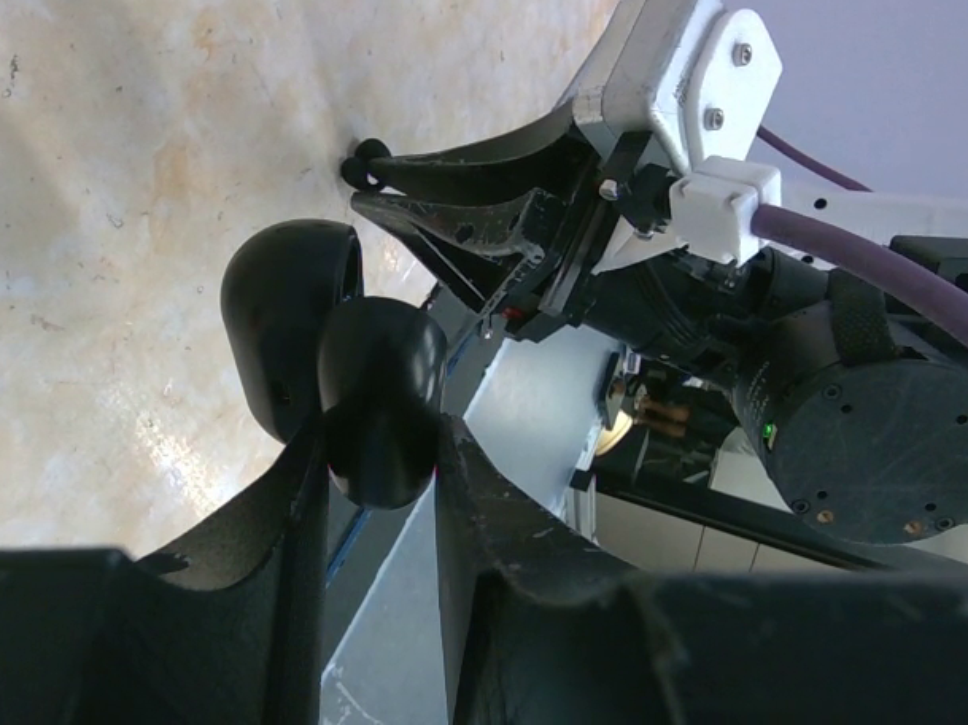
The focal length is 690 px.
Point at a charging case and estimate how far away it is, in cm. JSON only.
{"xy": [383, 379], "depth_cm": 11.6}
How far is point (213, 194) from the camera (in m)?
0.253
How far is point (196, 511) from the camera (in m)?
0.284
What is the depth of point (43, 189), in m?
0.195
